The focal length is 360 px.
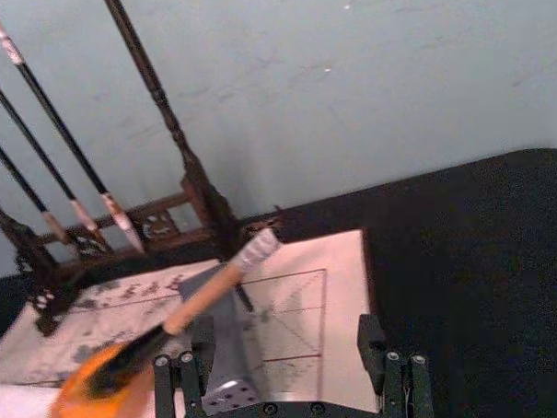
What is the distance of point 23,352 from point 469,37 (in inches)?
24.06

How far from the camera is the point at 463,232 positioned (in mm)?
337

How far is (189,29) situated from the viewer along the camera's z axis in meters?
0.395

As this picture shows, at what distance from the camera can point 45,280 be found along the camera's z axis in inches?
17.33

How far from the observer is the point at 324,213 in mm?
451

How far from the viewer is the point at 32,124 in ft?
1.582

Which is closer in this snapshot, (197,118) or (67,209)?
(197,118)

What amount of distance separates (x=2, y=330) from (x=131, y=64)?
0.408 meters

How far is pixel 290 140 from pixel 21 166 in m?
0.402

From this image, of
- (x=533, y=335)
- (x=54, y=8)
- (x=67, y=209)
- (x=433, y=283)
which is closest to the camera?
(x=533, y=335)

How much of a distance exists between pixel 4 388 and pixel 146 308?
0.520 feet

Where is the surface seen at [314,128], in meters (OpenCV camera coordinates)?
(0.043, -0.097, 0.438)

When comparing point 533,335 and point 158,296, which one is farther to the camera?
point 158,296

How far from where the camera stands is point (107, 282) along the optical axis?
0.488 m

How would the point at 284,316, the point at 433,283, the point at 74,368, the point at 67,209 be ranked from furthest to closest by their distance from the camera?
the point at 67,209 → the point at 74,368 → the point at 284,316 → the point at 433,283

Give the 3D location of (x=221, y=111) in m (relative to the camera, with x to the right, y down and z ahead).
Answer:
(-0.070, -0.118, 0.441)

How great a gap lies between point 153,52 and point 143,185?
18.6cm

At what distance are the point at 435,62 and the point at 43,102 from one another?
0.389m

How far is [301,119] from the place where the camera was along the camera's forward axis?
434mm

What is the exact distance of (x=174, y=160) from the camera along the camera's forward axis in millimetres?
486

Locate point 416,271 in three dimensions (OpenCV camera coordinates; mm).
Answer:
(121, 54, 318)

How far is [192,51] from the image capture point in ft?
1.336

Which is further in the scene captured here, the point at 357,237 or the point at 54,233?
the point at 54,233
